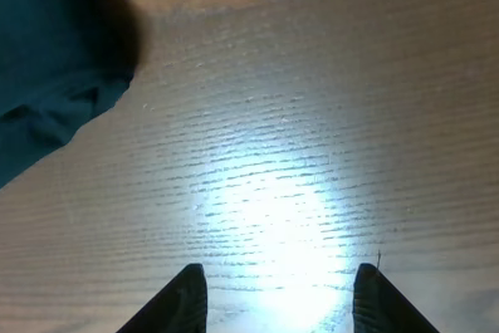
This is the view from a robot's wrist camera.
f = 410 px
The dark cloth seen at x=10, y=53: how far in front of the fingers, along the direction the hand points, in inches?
4.4 in ahead.
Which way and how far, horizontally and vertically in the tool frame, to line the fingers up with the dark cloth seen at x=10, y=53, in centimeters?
It's 12.3 cm left and 3.3 cm up in the gripper's frame.
